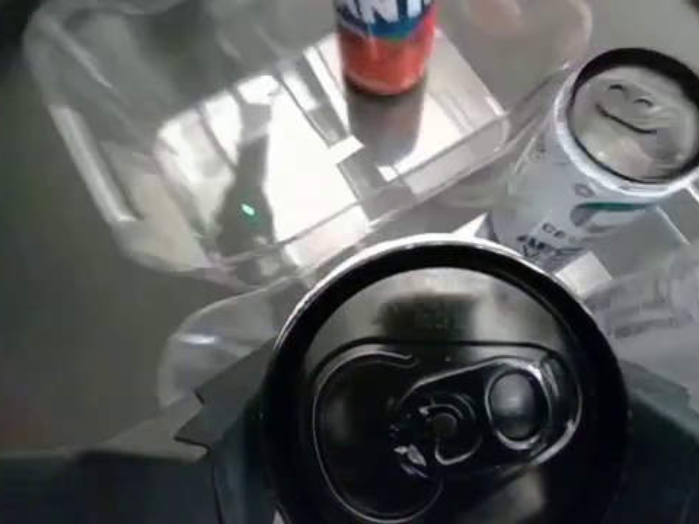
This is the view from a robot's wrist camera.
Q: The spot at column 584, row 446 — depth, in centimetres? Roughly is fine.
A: 6
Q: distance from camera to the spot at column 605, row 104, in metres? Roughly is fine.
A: 0.17
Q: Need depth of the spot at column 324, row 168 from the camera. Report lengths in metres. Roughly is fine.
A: 0.34
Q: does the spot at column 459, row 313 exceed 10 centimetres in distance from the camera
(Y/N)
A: N.
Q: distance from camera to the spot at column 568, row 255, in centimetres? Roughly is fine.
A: 23
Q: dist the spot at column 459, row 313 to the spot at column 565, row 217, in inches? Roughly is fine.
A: 6
